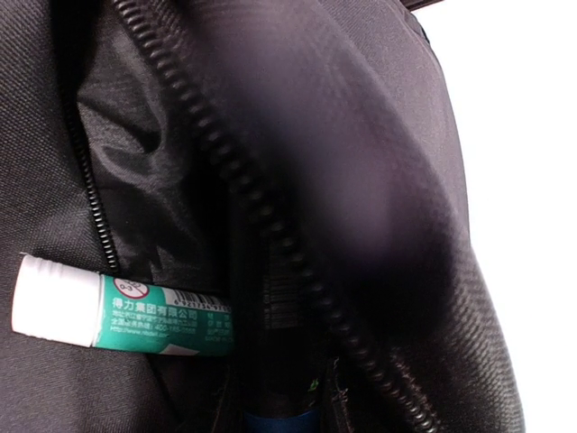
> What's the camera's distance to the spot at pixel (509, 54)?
Maybe 14.3 in.
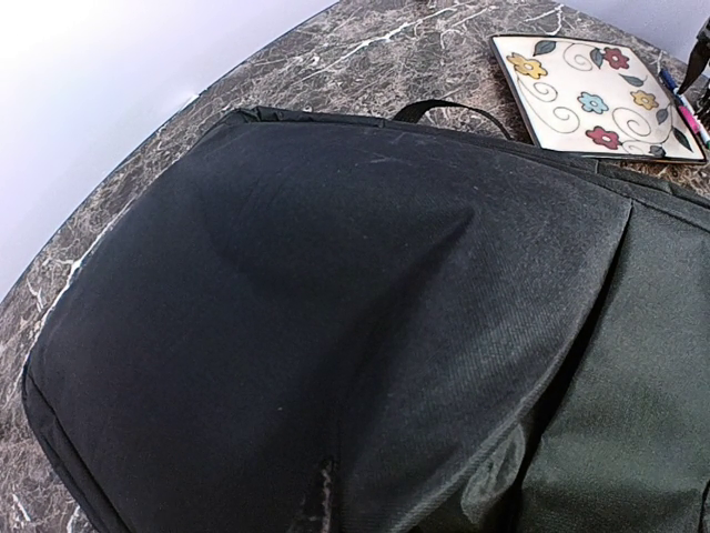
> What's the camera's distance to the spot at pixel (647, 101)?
Maybe 12.1 in.
